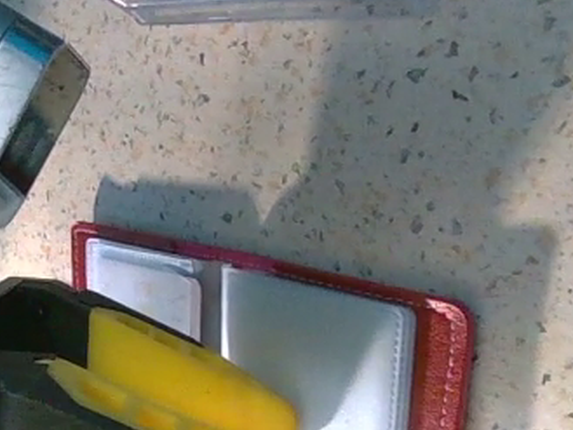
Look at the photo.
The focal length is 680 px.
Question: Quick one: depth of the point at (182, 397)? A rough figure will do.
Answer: Roughly 7in from the viewpoint.

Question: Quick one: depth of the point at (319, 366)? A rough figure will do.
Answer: Roughly 7in from the viewpoint.

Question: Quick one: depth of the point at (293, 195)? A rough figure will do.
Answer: Roughly 8in from the viewpoint.

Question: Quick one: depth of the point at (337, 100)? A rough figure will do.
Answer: Roughly 7in from the viewpoint.

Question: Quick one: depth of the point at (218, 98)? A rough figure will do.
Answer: Roughly 8in from the viewpoint.

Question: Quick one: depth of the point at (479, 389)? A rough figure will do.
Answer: Roughly 6in from the viewpoint.

